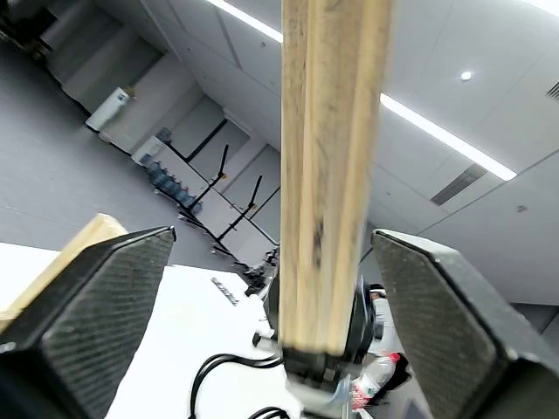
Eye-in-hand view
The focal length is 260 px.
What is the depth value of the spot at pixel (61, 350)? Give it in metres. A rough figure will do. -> 0.05m
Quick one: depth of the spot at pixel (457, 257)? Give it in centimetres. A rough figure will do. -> 7cm
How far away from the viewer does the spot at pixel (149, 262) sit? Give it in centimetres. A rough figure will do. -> 8cm
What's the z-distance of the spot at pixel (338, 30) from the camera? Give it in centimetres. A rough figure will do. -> 11cm
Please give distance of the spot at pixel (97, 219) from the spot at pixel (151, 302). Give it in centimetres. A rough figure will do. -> 18cm
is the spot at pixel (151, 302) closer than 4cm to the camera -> no
